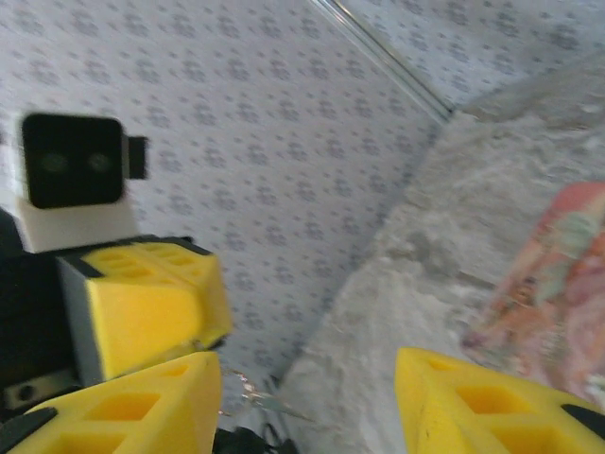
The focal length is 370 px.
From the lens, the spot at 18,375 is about 15.1cm away.
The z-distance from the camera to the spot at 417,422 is 7.8cm.
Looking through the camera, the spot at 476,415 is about 6.1cm away.
